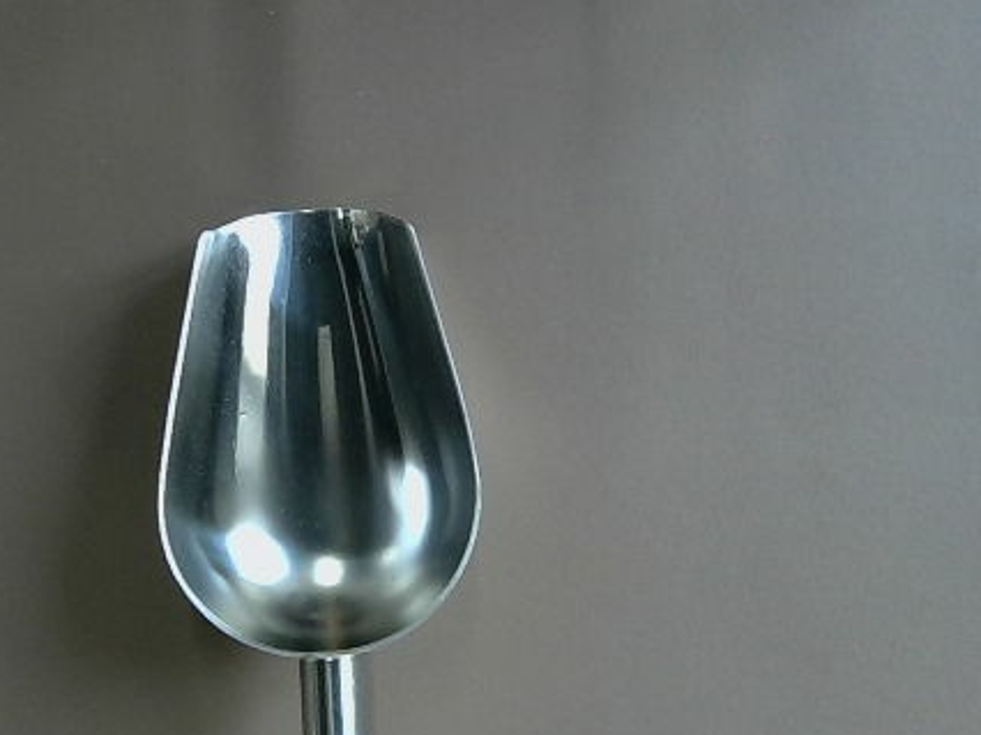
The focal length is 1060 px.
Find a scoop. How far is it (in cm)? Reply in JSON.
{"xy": [316, 459], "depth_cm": 32.0}
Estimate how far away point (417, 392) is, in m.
0.322
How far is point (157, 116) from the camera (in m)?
0.359
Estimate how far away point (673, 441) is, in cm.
35.2
